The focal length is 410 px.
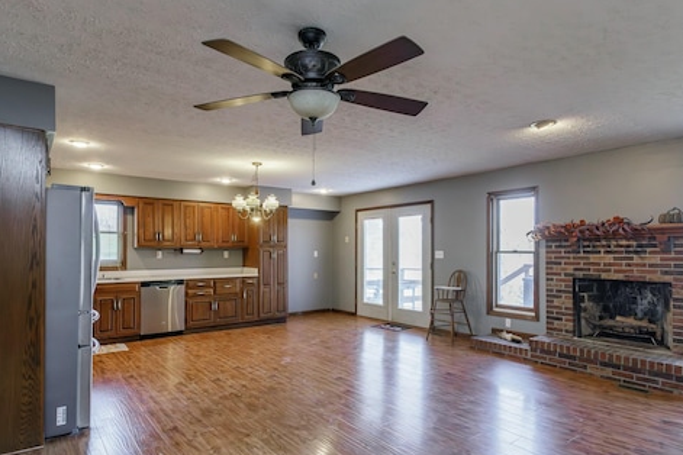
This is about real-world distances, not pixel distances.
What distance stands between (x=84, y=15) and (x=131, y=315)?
4.89 m

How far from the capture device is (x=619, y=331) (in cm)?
465

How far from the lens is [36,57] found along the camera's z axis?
2.58 metres

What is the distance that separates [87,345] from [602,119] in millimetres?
4696

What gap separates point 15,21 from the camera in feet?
7.22

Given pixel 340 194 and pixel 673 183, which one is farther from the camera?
pixel 340 194

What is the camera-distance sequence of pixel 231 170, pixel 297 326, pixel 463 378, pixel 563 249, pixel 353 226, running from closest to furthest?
pixel 463 378
pixel 563 249
pixel 231 170
pixel 297 326
pixel 353 226

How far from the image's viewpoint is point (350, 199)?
864 centimetres

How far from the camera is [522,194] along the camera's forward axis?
565cm

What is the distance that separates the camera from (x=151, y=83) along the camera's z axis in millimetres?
2951

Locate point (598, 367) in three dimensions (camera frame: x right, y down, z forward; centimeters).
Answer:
(276, 151, 432)

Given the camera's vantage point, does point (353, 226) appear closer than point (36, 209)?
No

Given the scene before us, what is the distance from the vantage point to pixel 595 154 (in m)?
4.88

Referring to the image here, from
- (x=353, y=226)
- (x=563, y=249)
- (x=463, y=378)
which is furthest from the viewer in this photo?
(x=353, y=226)

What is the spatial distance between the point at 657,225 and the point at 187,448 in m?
4.85

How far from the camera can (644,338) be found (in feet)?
14.6

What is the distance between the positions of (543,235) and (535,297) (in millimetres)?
863

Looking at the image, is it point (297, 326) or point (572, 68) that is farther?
point (297, 326)

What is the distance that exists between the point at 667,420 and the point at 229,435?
343 centimetres

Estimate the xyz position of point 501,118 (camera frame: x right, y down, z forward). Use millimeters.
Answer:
(1392, -945, 3635)

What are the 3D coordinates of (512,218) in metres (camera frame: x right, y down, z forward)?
(2.42, -0.12, 5.81)

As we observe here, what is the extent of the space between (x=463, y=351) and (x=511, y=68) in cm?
387

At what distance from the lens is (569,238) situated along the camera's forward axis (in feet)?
16.1
